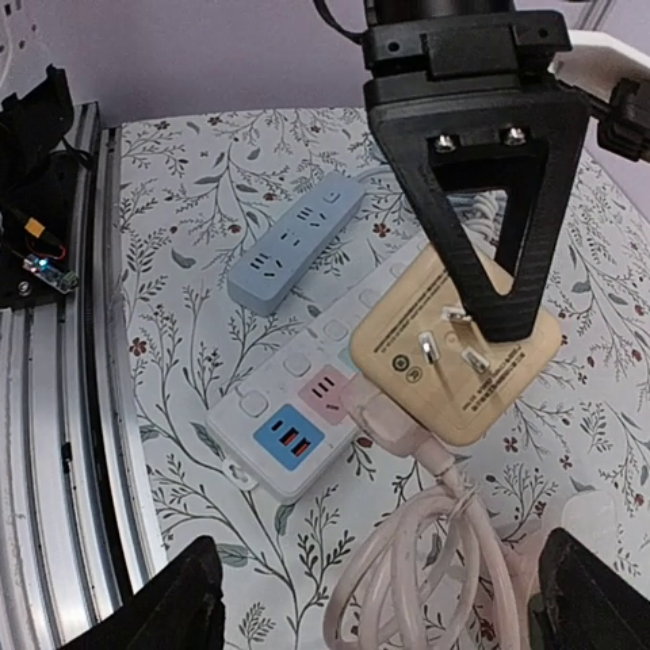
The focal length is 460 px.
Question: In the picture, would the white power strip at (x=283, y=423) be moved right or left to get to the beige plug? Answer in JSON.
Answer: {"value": "right"}

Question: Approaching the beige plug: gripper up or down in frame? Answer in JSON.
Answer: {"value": "up"}

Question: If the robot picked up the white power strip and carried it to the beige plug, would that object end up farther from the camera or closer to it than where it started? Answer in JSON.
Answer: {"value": "closer"}

